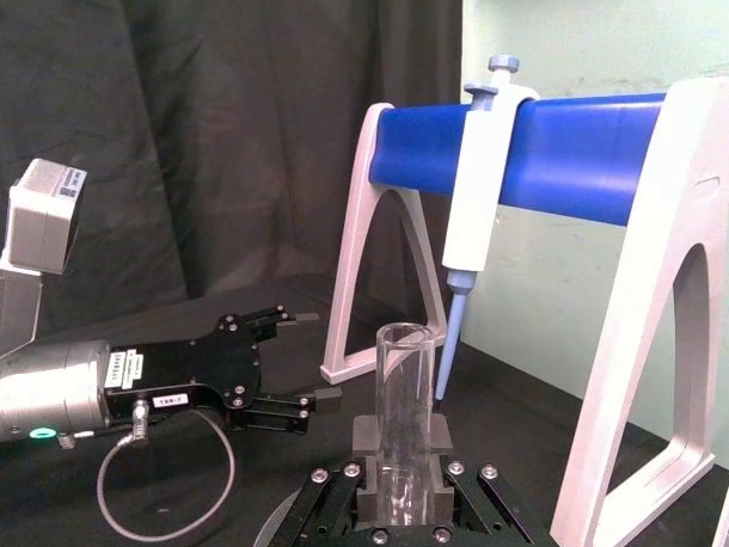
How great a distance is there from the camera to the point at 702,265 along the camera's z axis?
26.0 cm

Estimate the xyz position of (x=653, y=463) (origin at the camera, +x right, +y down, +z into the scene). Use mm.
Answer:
(217, 144, 349)

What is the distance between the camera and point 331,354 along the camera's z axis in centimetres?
49.9

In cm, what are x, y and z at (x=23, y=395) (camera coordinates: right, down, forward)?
(-20.0, 7.2, 27.2)

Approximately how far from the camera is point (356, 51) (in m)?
0.746

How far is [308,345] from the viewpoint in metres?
0.577

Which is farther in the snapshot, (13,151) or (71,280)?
(71,280)

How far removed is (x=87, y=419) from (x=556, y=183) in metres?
0.322

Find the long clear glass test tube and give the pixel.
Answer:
[404, 404]

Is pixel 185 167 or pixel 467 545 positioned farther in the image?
pixel 185 167

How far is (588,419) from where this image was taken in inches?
10.16

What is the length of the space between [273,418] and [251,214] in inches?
20.10

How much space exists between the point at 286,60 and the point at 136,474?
23.39 inches

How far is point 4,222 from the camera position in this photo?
58.5cm

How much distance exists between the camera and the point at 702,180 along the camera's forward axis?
0.753ft

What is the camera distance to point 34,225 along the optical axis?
0.210m

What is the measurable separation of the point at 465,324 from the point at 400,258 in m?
0.216

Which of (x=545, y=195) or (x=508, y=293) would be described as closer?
(x=545, y=195)
